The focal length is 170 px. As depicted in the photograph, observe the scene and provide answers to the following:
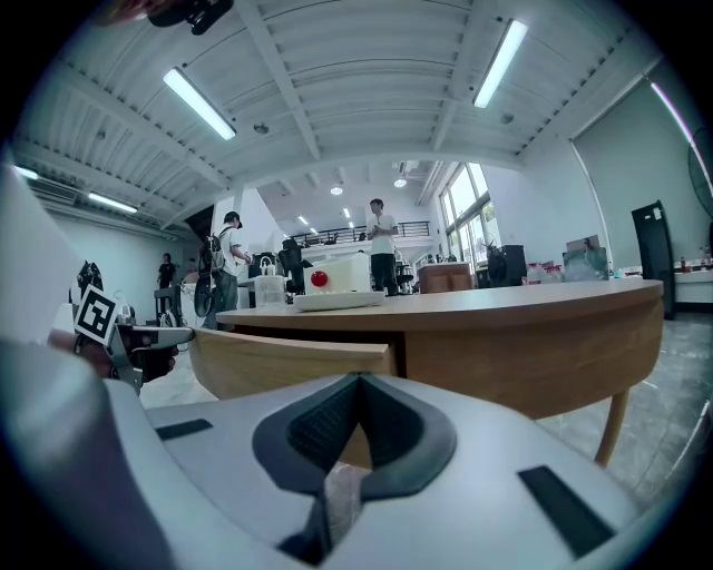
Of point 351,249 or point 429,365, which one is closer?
point 429,365

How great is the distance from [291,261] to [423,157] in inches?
111.42

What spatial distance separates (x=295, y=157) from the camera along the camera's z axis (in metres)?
2.369

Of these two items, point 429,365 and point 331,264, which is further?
point 331,264

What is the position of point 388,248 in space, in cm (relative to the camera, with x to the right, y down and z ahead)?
(41.5, -54.1, 233.3)

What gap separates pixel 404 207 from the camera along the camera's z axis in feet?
19.045

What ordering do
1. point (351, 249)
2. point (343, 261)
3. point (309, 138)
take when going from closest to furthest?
point (343, 261)
point (309, 138)
point (351, 249)

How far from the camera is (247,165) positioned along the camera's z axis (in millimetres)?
2307

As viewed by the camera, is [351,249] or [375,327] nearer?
[375,327]

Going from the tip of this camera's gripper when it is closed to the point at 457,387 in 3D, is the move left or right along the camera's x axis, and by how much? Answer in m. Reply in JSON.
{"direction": "right", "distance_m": 0.103}

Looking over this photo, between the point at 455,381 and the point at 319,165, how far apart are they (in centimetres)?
319.2

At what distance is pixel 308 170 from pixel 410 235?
4546 mm

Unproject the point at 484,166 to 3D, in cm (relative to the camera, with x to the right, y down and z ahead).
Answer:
(326.1, -314.9, 322.5)

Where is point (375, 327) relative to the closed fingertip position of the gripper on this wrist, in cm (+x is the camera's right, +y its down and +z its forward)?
(2.2, -1.7, 3.9)

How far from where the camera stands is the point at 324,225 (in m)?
5.908

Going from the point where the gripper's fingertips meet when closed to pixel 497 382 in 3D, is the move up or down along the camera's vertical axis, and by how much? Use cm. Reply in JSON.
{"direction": "down", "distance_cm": 3.8}

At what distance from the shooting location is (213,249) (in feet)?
5.028

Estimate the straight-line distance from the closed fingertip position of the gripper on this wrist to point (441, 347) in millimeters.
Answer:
89

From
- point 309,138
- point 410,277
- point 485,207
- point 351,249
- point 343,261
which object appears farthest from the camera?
point 351,249

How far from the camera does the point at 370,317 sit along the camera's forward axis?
0.147m

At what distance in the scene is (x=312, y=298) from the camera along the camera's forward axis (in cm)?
21.6

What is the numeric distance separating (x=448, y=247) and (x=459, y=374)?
21.690 feet

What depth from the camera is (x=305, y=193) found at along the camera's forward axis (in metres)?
5.588

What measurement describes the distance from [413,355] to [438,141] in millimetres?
3218

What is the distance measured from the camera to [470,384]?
131mm

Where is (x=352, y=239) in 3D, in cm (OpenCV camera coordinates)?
(-24.7, -182.1, 636.8)

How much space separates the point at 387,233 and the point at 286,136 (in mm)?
2155
